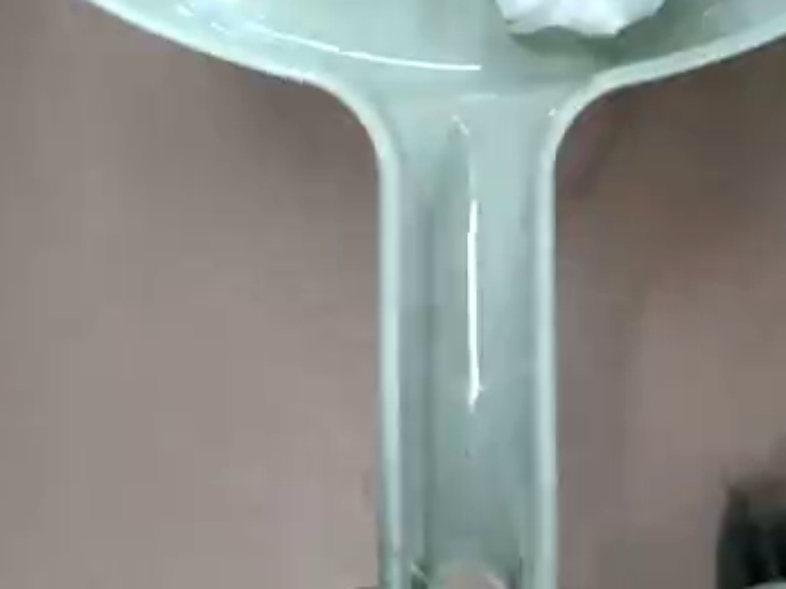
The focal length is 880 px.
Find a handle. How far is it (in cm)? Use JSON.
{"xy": [466, 165], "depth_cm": 15.7}
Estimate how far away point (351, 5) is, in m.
0.195
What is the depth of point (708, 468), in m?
0.301
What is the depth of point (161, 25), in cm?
15.6
